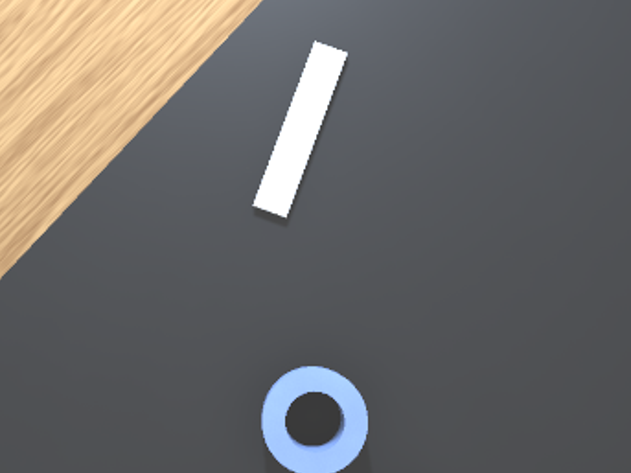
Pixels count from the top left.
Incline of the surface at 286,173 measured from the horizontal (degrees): 0
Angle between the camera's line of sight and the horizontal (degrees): 82
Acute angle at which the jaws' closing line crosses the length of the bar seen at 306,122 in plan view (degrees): 69
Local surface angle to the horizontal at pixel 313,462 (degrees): 1
